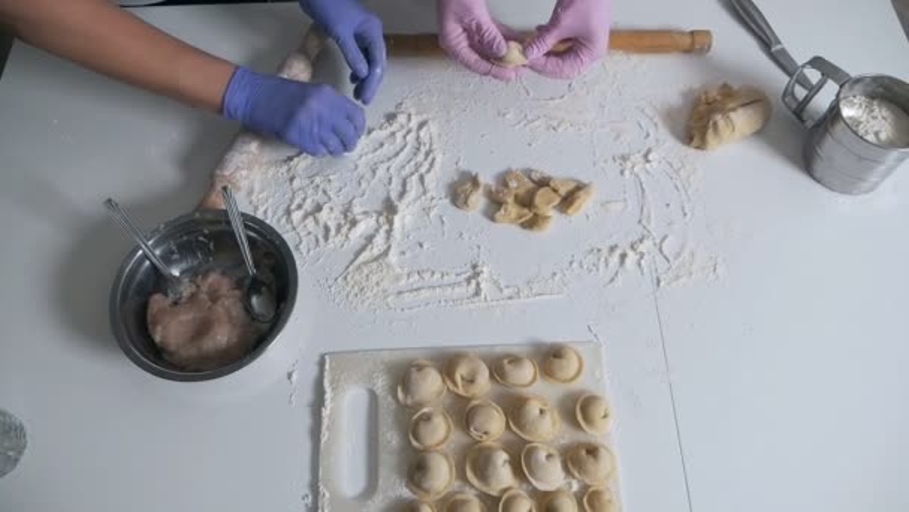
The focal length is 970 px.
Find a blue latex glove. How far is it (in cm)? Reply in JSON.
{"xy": [295, 113], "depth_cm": 103.0}
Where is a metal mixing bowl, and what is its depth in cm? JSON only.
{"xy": [189, 261], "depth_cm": 100.8}
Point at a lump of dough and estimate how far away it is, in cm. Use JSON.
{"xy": [727, 116], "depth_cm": 104.9}
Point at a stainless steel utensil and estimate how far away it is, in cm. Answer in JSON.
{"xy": [253, 282], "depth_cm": 97.5}
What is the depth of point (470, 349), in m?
0.972
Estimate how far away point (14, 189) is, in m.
1.066
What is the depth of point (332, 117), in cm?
103.9
